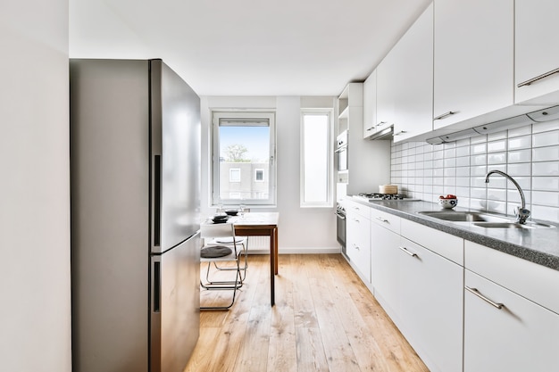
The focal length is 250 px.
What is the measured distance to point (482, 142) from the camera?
1.83 m

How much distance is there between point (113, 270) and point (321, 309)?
183cm

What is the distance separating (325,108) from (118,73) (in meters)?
3.38

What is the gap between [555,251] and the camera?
0.83 meters

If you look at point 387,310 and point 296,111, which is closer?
point 387,310

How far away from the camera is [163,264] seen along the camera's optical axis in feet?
4.33

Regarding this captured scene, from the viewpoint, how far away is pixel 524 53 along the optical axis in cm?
111

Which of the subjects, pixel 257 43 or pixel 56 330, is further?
pixel 257 43

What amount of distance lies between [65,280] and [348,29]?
2690mm

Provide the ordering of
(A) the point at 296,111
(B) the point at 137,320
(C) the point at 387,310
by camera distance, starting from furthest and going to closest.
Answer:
(A) the point at 296,111 → (C) the point at 387,310 → (B) the point at 137,320

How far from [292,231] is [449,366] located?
295cm

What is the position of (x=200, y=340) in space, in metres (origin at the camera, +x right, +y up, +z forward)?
(-0.61, -1.20, 1.96)

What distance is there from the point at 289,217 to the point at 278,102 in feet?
6.24

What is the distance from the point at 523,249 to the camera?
88 centimetres

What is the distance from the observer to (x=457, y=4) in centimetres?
154

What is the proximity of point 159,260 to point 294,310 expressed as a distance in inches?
60.7

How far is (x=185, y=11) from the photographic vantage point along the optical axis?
2041mm

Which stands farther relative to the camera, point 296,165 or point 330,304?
point 296,165

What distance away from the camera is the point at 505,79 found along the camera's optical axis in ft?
4.00

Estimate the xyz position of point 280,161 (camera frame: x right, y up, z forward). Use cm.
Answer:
(2, 40, 416)

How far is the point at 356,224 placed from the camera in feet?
9.80

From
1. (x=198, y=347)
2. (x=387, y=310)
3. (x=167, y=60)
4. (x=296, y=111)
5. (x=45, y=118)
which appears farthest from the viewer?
(x=296, y=111)

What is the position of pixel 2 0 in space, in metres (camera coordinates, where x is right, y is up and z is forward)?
(-0.93, 0.62, 0.85)
